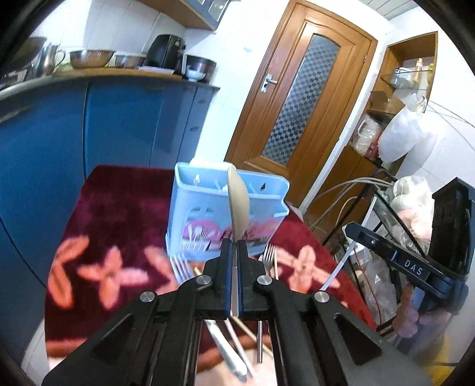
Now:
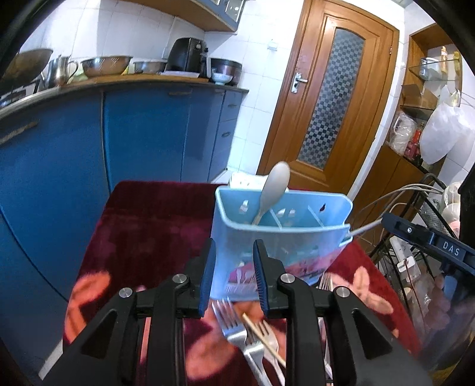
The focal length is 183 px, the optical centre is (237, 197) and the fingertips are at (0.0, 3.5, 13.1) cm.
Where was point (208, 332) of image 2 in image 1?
[167, 282]
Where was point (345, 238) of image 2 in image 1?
[281, 210]
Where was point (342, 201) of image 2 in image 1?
[281, 182]
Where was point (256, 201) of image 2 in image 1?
[206, 175]
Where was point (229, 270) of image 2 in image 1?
[182, 226]
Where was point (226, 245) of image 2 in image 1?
[180, 205]
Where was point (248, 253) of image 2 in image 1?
[194, 212]
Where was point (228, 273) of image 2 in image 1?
[181, 229]
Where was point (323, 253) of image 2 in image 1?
[260, 220]
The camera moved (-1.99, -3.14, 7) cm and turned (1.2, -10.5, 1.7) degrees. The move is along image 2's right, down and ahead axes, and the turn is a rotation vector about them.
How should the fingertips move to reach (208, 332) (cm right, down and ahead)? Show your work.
In image 1: (167, 282)
Lens distortion: too large to triangulate
Depth ≈ 17.4 cm
Right of the camera ≈ -3.4 cm
Down from the camera ≈ 16.2 cm
From the fingertips = (right, down, depth) - fingertips = (-3.4, 16.2, 17.4) - (0.0, 3.5, 13.1) = (-3.4, 12.7, 4.3) cm
Would closing now pinch that exact spot? no
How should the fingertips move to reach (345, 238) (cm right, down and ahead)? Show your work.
In image 1: (281, 210)
Lens distortion: too large to triangulate
Depth ≈ 21.0 cm
Right of the camera ≈ 14.7 cm
Down from the camera ≈ 5.5 cm
From the fingertips = (right, down, depth) - fingertips = (14.7, 5.5, 21.0) - (0.0, 3.5, 13.1) = (14.7, 2.0, 7.9) cm
Would closing now pinch that exact spot? no
